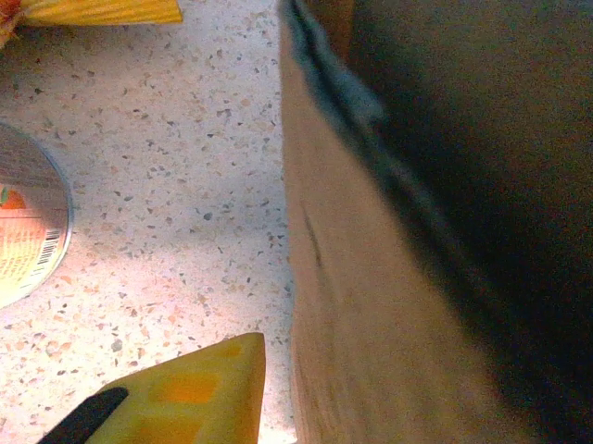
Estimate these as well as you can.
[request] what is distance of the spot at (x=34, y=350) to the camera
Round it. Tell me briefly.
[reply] The camera is separated from the spot at (x=34, y=350) by 14 cm.
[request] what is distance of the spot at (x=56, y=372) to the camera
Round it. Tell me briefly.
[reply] The camera is separated from the spot at (x=56, y=372) by 14 cm.
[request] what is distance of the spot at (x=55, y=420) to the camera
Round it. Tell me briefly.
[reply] The camera is separated from the spot at (x=55, y=420) by 14 cm.
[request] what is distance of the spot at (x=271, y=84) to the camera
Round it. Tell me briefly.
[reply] The camera is separated from the spot at (x=271, y=84) by 15 cm.
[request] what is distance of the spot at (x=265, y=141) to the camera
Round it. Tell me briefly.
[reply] The camera is separated from the spot at (x=265, y=141) by 15 cm.
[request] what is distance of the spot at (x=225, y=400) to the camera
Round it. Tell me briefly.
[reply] The camera is separated from the spot at (x=225, y=400) by 6 cm.
